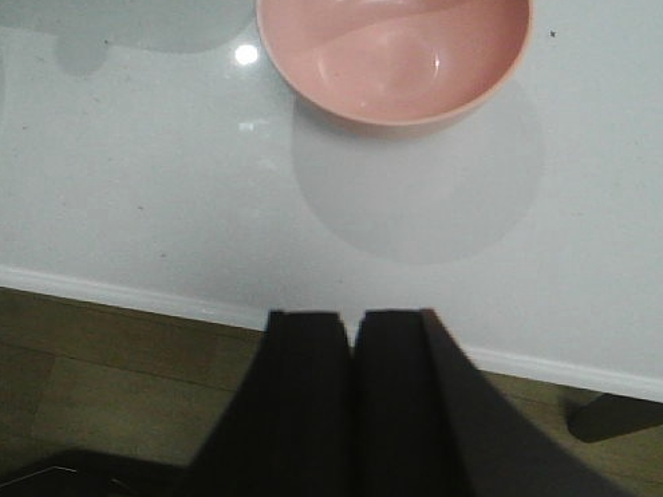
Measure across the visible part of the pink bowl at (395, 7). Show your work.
True size: about 13.4 cm
Edge pixels: (257, 11), (531, 11)
Size in pixels = 531 - 257 = 274 px
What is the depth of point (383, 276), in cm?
32.9
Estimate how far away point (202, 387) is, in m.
1.093
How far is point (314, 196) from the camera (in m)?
0.346
